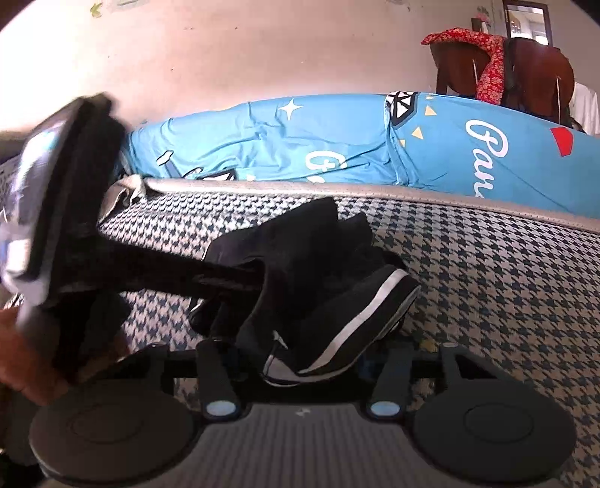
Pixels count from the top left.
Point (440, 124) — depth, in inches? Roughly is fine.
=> Point (440, 124) sits about 15 in away.
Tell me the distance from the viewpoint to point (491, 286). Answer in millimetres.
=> Close to 273 mm.
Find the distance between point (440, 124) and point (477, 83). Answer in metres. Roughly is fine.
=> ~0.94 m
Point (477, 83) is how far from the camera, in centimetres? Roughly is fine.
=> That's 89 cm.
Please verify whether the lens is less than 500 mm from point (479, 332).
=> Yes.
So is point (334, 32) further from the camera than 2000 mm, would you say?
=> No.
